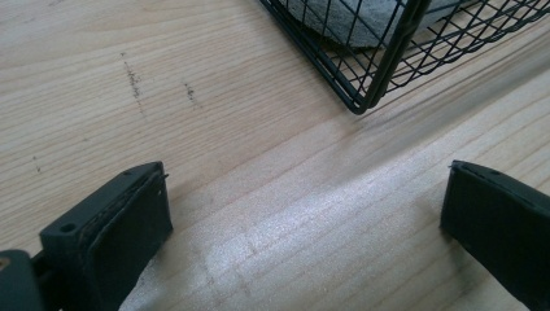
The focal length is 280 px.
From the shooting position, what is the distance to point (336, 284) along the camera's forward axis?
9.1 centimetres

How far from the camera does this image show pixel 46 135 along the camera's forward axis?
11.7cm

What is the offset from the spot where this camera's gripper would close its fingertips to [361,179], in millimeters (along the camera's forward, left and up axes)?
(-7, -23, -2)

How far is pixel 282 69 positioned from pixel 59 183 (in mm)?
103

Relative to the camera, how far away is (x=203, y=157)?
112 millimetres

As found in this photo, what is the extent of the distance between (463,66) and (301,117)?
0.271ft

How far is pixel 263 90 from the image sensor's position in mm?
127

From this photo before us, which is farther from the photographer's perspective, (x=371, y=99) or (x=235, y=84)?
(x=235, y=84)

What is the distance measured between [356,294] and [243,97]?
88 millimetres

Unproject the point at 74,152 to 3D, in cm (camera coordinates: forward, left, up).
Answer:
(11.3, 8.1, 0.1)

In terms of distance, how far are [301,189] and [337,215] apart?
0.016m

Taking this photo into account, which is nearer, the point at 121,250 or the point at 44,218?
the point at 121,250

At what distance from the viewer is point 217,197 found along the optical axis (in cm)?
10.5

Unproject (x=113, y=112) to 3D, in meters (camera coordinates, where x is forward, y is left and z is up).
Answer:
(0.122, 0.070, 0.019)

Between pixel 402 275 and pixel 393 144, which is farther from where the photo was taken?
pixel 393 144

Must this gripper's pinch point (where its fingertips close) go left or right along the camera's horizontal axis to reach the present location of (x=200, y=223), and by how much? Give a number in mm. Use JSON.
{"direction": "left", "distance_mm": 36}

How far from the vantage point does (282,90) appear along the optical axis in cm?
12.7

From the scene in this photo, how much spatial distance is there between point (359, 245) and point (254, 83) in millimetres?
81

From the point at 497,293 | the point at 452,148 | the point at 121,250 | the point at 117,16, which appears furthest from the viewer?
the point at 117,16

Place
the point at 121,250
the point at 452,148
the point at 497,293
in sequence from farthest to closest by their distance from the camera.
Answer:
the point at 452,148
the point at 497,293
the point at 121,250

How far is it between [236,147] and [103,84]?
0.235 feet

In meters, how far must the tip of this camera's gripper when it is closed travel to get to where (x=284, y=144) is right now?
0.013

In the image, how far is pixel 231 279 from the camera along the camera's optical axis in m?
0.092

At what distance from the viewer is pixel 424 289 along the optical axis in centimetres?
9.0

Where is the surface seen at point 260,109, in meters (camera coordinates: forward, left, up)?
(0.122, 0.007, 0.020)

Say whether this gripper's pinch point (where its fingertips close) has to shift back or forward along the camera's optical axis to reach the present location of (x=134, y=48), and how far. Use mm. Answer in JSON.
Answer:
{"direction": "forward", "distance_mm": 25}

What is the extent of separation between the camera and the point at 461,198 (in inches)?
3.08
